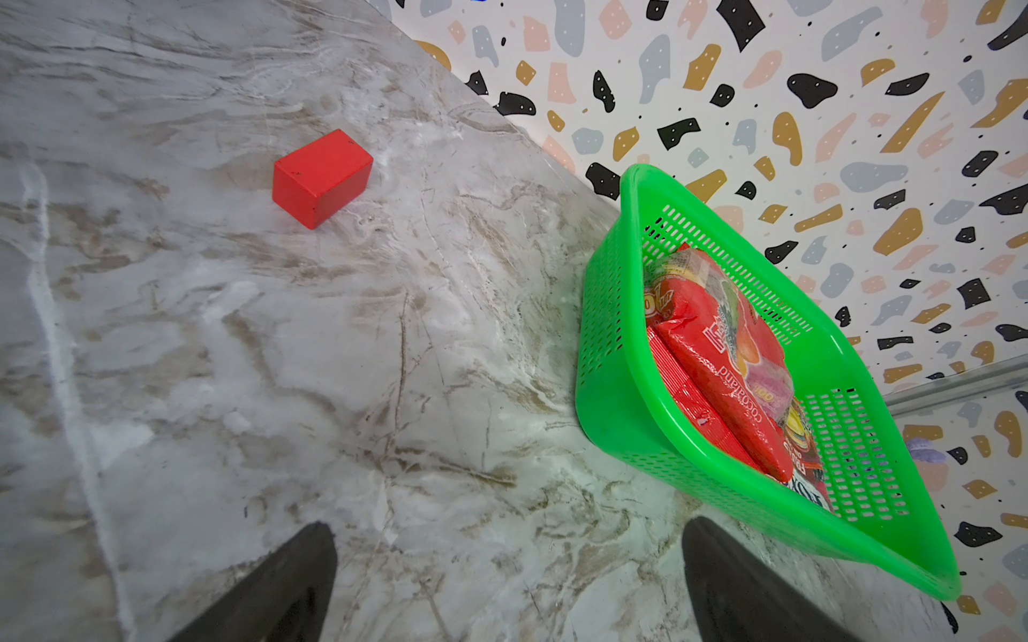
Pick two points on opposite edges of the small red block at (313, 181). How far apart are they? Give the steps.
Real size: about 6.3 cm
Edges: (280, 206), (361, 146)
Size in pixels = sqrt((361 - 280)^2 + (206 - 146)^2) = 101 px
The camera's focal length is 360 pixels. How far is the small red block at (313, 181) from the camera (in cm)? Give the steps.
Distance from the camera = focal length * real size / size in pixels = 360 * 6.3 / 101 = 22.5 cm
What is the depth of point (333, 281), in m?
0.218
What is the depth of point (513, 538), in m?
0.206
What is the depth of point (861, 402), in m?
0.379
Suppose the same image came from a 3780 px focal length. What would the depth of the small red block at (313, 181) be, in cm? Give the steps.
Distance from the camera = focal length * real size / size in pixels = 3780 * 6.3 / 101 = 235.8 cm
